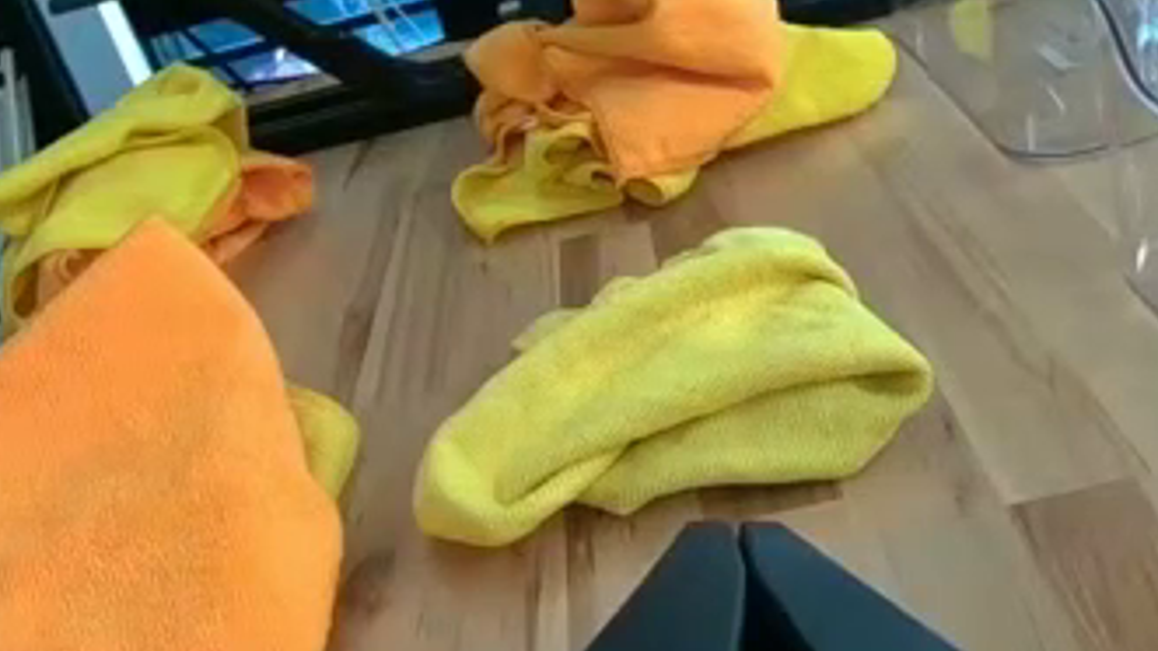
### Determine whether the bright yellow fluffy microfiber towel at (725, 376) is narrower than 200 mm.
Yep

### How far from the camera would you say the orange towel at (85, 526) is?
345 mm

### How far does the camera sit from the bright yellow fluffy microfiber towel at (725, 376)?
350 mm

